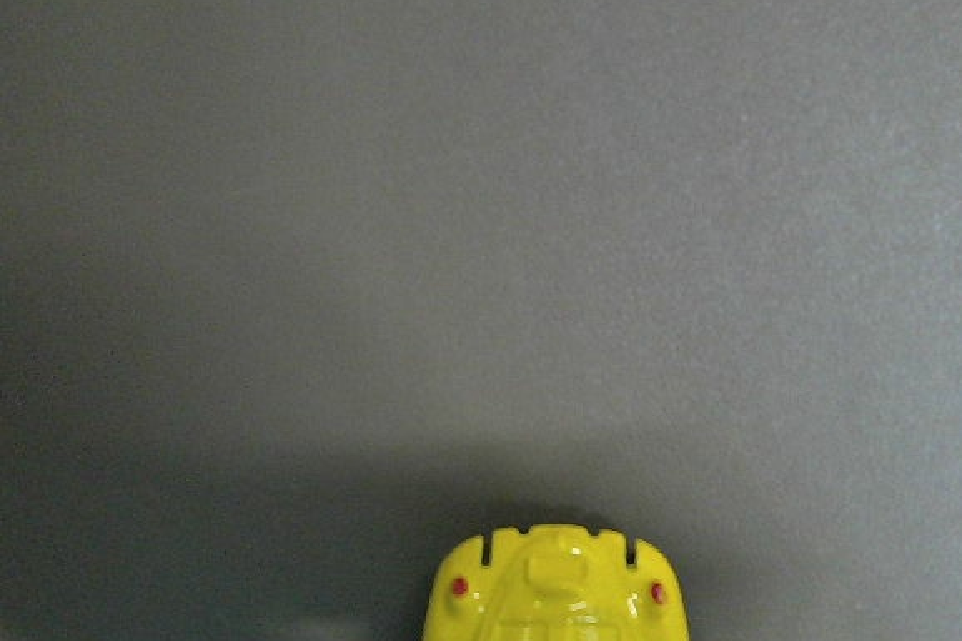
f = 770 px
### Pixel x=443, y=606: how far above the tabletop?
It's 0.017 meters up.

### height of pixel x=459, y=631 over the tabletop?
Its height is 0.020 meters.

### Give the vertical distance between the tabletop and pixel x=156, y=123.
It's 0.000 meters up.

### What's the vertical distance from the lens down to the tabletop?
It's 0.123 meters up.

